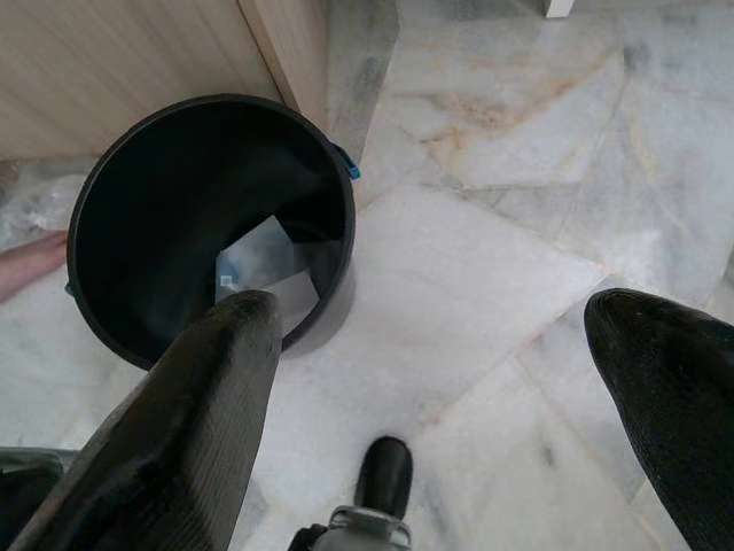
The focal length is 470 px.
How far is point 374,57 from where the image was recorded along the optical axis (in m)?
0.772

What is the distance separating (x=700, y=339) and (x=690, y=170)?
796 millimetres

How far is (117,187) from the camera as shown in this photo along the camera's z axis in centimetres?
49.9

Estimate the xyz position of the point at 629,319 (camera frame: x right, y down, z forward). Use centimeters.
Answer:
(4.8, 0.9, 8.4)

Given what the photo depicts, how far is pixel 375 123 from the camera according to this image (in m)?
0.757

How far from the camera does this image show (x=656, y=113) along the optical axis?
0.720 metres

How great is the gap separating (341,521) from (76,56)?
21.12 inches

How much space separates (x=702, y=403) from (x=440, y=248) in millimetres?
652

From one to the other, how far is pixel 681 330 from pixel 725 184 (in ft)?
2.659

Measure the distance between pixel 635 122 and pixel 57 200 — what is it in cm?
95.1

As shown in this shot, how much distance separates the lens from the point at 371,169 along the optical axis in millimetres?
747

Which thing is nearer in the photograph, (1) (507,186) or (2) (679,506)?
(2) (679,506)

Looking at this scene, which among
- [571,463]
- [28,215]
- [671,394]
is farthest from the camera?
[28,215]

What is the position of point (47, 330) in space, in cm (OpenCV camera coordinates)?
(-51.4, 9.7, 76.0)

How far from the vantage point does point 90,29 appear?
1.518 ft

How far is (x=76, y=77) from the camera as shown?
0.545m

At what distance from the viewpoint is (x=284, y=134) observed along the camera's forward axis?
0.512 meters

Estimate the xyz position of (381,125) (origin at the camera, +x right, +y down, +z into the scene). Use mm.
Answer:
(28, -234, 755)

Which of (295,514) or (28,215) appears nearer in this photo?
(295,514)

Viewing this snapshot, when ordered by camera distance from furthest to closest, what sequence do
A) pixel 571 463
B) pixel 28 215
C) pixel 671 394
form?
1. pixel 28 215
2. pixel 571 463
3. pixel 671 394

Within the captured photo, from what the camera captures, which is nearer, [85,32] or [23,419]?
[85,32]

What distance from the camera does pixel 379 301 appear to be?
2.309 feet

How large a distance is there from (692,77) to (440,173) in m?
0.419
